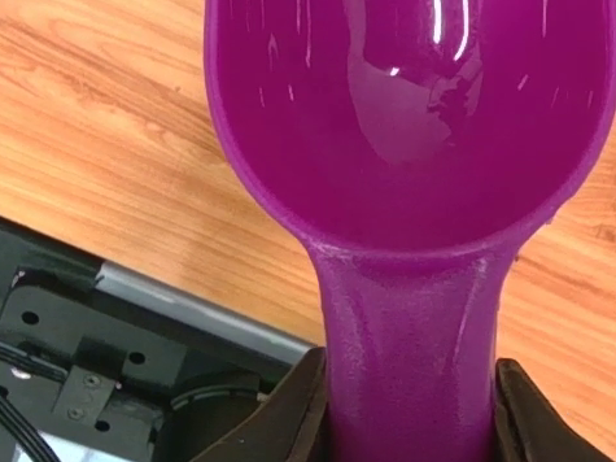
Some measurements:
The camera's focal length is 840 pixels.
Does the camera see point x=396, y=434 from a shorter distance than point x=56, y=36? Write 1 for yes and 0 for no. 1
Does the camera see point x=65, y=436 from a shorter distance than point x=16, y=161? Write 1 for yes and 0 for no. 0
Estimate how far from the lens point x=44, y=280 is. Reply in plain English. It's 12.5 in away.
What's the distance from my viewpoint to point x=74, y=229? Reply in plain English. Looks like 12.2 in.
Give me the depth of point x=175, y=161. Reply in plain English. 11.5 in, roughly.
